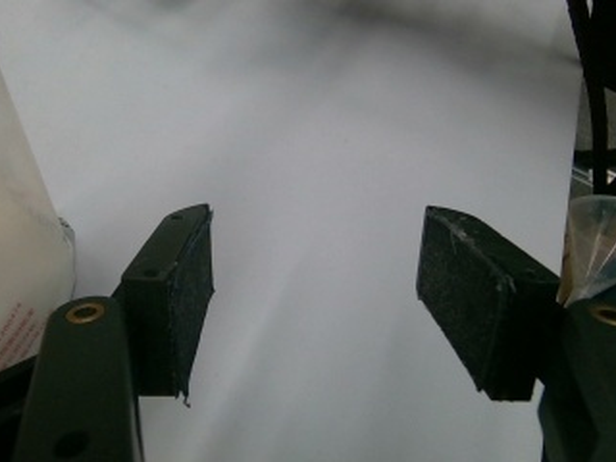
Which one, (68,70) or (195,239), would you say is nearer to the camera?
(195,239)

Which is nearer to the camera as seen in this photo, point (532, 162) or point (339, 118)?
point (339, 118)

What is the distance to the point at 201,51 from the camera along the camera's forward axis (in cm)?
26.1

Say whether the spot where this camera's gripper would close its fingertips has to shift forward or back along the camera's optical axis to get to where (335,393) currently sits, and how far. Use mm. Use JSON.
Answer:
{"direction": "forward", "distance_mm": 73}

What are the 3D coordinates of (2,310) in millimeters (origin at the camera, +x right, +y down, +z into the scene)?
(-78, 21, 101)

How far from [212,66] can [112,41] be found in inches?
2.48

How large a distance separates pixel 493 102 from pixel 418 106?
6.0cm

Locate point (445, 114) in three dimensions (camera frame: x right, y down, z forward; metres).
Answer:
(0.091, -0.078, 0.286)

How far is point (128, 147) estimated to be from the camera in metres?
0.22

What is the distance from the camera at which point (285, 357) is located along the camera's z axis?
187 millimetres

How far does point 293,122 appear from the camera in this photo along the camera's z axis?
0.25 metres

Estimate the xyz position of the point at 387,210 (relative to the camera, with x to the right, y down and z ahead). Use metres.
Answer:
(0.044, -0.011, 0.238)

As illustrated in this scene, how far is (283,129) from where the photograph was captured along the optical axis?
0.25 m

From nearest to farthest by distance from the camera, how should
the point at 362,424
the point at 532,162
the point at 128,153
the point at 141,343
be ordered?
the point at 141,343 < the point at 362,424 < the point at 128,153 < the point at 532,162

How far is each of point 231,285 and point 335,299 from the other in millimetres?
51

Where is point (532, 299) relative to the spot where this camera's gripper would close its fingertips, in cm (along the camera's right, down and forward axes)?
(3.7, 1.0, -3.8)

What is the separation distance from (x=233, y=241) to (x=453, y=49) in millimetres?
233

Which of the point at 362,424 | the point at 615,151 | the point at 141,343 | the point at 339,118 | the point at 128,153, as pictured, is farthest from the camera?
the point at 615,151

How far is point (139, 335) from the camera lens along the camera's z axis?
2.84 inches

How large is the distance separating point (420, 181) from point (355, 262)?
0.237 ft

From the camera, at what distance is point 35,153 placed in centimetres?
20.1

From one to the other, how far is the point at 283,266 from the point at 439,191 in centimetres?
11.0

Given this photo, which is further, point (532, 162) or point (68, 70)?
point (532, 162)

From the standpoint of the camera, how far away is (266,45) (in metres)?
0.28

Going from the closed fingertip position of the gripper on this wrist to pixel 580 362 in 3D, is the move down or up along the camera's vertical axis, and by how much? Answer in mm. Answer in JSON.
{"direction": "down", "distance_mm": 17}

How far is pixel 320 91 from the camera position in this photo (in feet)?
0.88

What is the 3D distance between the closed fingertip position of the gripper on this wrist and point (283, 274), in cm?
9.6
